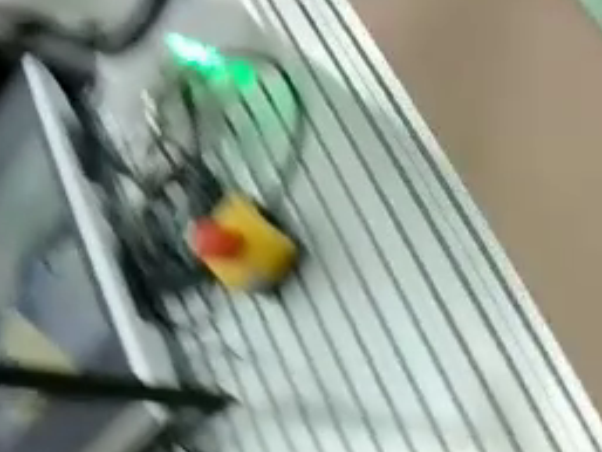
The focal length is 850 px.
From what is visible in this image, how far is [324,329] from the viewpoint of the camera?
82.3 centimetres

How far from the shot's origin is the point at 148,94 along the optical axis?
0.970m

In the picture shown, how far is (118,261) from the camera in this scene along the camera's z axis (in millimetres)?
1000

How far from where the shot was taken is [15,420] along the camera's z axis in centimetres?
102.3

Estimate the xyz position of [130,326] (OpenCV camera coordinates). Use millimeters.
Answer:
(-191, 109, 927)

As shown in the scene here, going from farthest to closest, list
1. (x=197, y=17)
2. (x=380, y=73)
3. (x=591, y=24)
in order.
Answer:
(x=197, y=17)
(x=380, y=73)
(x=591, y=24)

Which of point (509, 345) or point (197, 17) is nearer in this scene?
point (509, 345)

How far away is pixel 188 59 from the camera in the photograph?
3.127ft

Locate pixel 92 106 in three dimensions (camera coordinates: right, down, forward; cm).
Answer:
(-29.1, -17.0, 115.9)

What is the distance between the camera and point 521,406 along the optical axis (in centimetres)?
67.2

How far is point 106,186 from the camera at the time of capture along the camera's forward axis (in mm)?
1071

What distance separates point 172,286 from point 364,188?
10.49 inches

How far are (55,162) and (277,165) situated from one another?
349mm

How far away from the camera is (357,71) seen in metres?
0.879

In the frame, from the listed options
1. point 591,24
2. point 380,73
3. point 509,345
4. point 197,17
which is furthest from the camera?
point 197,17

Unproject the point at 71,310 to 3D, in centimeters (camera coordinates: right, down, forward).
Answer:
(-27.8, 9.7, 99.5)

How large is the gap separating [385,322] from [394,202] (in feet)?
0.377

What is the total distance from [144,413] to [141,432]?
0.82 inches

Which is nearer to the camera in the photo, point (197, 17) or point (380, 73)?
point (380, 73)

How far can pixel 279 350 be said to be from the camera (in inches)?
33.52

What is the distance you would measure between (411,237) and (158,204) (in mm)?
344

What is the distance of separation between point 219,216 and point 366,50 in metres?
0.232
